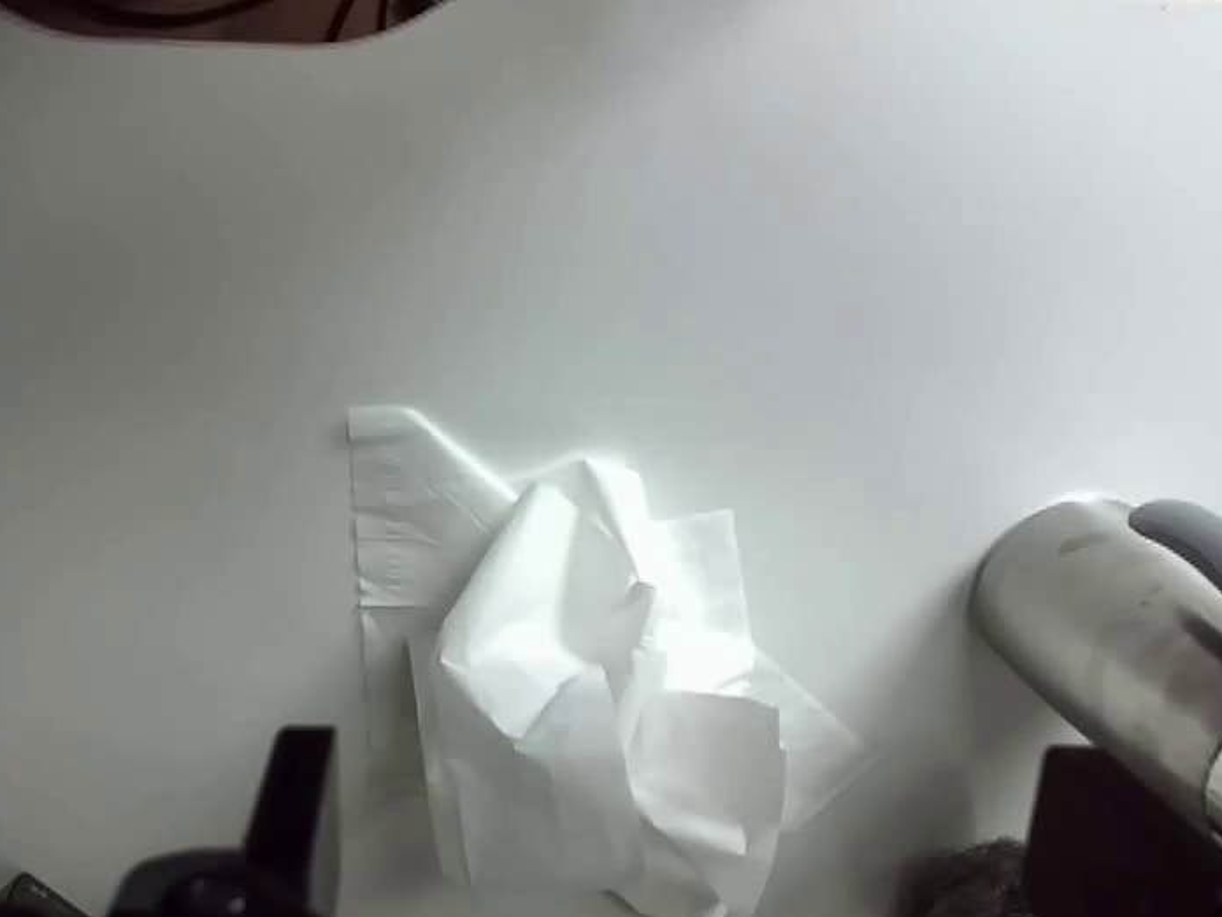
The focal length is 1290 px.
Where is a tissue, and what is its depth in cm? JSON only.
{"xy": [625, 752], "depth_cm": 57.4}
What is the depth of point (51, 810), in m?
0.69
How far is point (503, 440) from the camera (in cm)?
62.1
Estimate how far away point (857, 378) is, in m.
0.62
